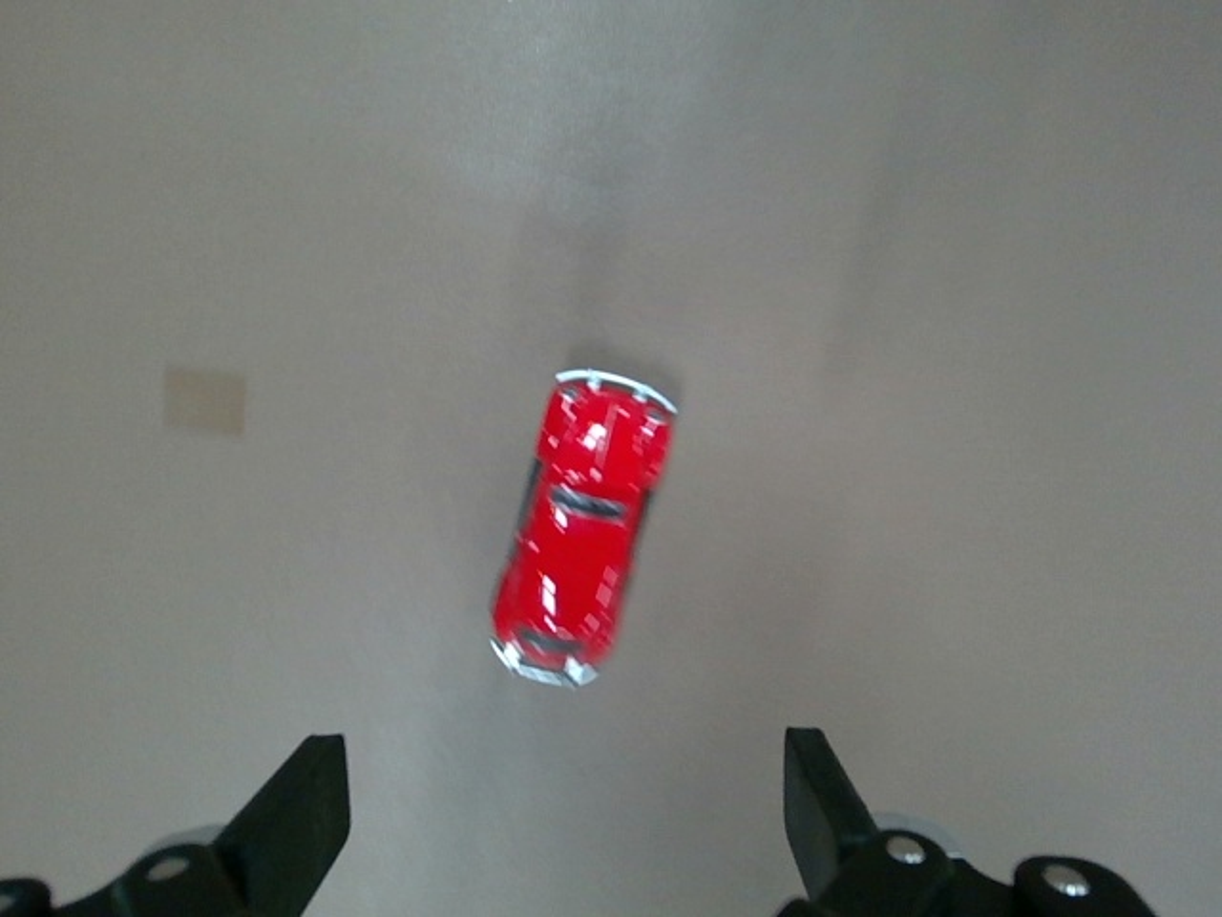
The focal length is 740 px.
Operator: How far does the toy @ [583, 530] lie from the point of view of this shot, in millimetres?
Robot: 255 millimetres
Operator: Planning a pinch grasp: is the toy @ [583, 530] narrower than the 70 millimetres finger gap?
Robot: yep
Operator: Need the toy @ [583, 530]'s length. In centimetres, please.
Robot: 11.6 centimetres
